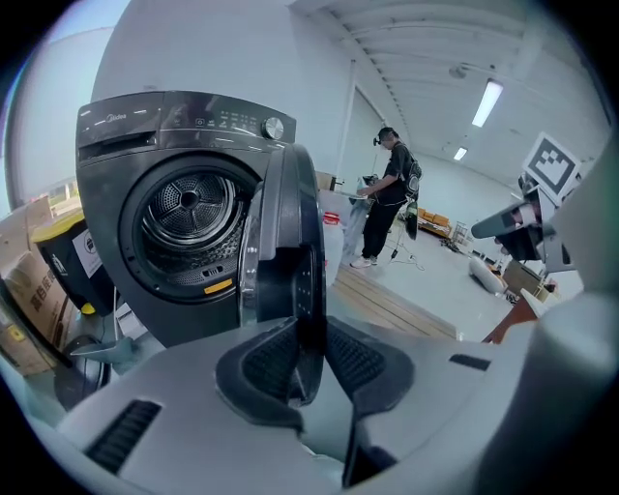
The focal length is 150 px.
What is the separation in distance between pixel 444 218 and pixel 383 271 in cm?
449.4

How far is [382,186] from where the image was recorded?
4.351 feet

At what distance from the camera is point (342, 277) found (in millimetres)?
1211

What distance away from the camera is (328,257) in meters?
0.94

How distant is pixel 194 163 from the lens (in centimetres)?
25.3

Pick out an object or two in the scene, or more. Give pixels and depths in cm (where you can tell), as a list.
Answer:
- perforated drum (189, 203): 61.4 cm
- dark washing machine (145, 145)
- door (285, 252)
- person (393, 192): 132.2 cm

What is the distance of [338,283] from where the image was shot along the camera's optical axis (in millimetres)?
1122

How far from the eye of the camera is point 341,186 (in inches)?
70.17

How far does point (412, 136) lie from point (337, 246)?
15.992ft

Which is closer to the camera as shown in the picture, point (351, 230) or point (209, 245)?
point (209, 245)

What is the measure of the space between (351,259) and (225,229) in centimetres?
150.0

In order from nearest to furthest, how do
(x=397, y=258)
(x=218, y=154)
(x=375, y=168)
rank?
(x=218, y=154), (x=397, y=258), (x=375, y=168)

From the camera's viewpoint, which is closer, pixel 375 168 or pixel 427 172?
pixel 375 168

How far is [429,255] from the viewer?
2494 mm

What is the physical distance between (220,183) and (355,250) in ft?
6.24

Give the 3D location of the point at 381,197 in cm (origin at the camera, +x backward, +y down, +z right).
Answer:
(-140.0, -52.3, 76.0)

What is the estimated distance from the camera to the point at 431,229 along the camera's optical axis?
408.0 centimetres

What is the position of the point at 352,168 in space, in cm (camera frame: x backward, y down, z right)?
(-208.8, -124.2, 68.2)
